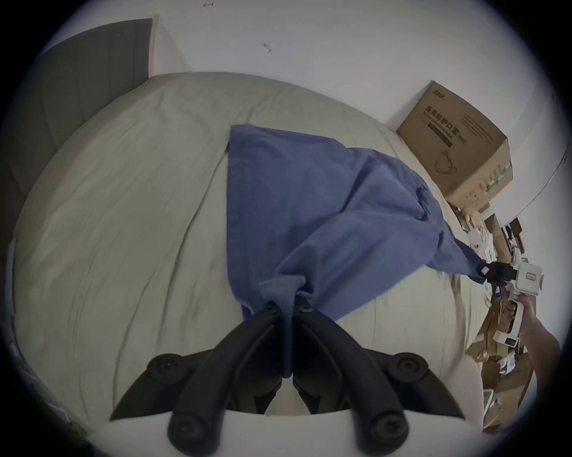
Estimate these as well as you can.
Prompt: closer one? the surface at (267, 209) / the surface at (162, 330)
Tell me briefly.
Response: The closer one is the surface at (162, 330).

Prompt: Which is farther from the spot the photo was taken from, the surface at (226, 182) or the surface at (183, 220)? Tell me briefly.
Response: That's the surface at (226, 182).

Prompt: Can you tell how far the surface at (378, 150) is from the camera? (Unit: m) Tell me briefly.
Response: Around 0.456 m.

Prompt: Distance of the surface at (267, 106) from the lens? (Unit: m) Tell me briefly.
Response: About 0.376 m from the camera.

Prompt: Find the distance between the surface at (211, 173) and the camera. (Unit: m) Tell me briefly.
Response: The camera is 0.204 m from the surface at (211, 173).

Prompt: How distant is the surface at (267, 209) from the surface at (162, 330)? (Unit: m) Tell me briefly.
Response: 0.166 m

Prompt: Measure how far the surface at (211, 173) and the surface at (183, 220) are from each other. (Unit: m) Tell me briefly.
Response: It comes to 0.079 m.

